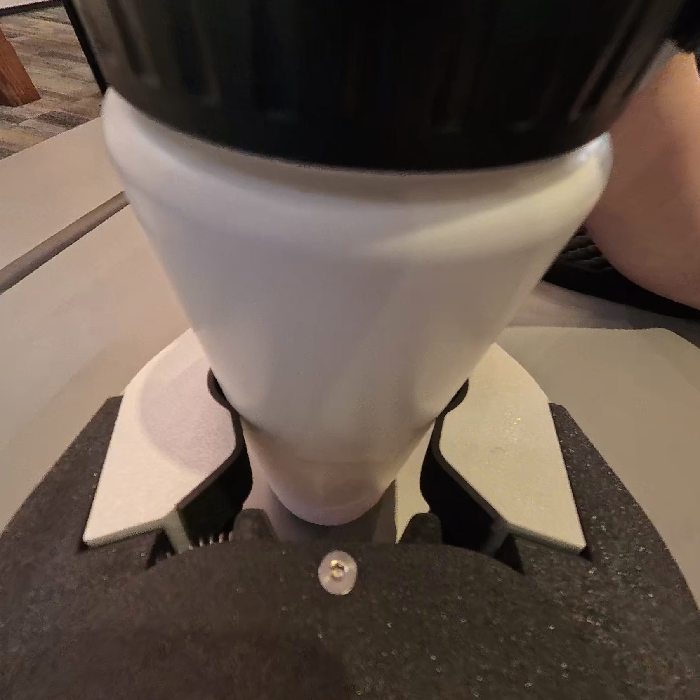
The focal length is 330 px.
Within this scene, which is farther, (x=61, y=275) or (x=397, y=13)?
(x=61, y=275)

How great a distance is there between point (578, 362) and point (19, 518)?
0.32 m

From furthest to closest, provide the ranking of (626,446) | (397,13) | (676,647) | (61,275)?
1. (61,275)
2. (626,446)
3. (676,647)
4. (397,13)

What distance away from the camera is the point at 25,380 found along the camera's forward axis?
208 millimetres

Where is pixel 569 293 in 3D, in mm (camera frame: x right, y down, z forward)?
(204, -53, 314)

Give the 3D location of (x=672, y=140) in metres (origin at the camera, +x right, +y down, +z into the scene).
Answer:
(0.209, -0.137, 0.217)

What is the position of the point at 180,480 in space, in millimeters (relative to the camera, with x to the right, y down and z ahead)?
(-34, 26, 66)

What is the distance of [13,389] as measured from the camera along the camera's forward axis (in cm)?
20.4

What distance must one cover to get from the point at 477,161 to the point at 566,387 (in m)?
0.26

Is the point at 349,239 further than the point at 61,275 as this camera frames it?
No

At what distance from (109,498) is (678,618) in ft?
0.31

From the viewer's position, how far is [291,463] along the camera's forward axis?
9.5 cm

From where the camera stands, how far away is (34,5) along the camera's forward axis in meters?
3.33

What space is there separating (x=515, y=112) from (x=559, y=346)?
28.5 centimetres

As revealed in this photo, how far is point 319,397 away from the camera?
0.06m

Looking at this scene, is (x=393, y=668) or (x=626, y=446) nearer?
(x=393, y=668)

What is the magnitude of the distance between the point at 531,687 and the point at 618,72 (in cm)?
6.9

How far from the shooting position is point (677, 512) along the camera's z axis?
8.02 inches

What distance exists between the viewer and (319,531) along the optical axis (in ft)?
0.58

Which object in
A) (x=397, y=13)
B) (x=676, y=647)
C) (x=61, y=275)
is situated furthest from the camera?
(x=61, y=275)

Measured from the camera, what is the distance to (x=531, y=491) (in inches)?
2.65

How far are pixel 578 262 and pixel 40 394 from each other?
1.420 ft

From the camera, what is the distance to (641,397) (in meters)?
0.25
